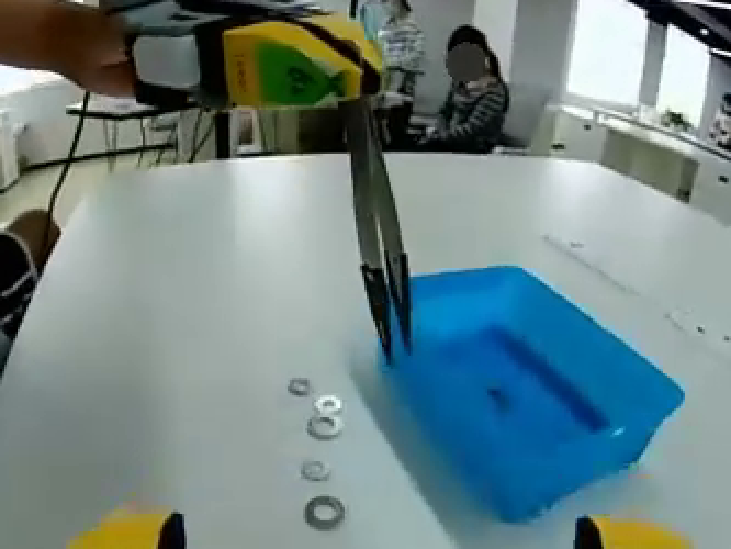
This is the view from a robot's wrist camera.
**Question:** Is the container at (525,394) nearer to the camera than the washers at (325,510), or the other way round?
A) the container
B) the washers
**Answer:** B

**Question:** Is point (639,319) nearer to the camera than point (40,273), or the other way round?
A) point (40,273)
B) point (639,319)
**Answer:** B

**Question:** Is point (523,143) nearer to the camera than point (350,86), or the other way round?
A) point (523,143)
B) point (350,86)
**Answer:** B

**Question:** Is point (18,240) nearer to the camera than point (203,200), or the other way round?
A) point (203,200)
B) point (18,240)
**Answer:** A

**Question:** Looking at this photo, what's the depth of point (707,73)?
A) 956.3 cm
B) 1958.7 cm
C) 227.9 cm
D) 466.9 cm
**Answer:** D

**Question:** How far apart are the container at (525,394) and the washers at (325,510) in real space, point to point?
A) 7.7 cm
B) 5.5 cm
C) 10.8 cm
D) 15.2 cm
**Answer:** D

